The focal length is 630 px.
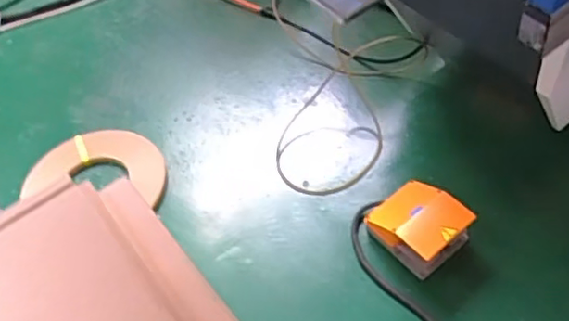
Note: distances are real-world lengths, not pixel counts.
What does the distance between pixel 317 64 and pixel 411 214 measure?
711mm

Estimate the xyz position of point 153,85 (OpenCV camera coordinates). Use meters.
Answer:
(-0.406, -0.236, 2.032)

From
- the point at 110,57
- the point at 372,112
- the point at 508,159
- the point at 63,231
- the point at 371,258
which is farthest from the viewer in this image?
the point at 110,57

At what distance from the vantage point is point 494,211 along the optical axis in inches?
62.42

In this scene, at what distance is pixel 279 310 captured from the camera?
4.907 ft

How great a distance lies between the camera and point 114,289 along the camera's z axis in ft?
2.538

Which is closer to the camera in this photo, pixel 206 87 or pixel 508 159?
pixel 508 159

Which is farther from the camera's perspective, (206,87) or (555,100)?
(206,87)

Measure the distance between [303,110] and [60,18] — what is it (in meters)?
0.959

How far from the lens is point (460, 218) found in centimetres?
148.2

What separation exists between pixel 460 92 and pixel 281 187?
568 mm

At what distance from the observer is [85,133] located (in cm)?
190.8

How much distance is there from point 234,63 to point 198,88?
14.8 cm

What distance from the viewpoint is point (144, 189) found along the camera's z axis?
5.843 feet

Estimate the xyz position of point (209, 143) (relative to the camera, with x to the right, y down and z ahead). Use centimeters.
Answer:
(-21.4, -5.1, 188.7)

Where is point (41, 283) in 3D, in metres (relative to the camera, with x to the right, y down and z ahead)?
(-0.276, 0.141, 0.756)

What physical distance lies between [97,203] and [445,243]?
92.6 cm

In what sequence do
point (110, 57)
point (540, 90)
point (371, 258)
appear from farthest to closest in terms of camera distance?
point (110, 57) → point (371, 258) → point (540, 90)

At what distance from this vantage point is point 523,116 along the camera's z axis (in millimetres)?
1708

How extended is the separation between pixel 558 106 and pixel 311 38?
3.018ft

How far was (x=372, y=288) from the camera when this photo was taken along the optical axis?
1513 millimetres

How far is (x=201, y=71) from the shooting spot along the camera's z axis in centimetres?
207.7

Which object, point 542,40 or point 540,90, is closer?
point 542,40
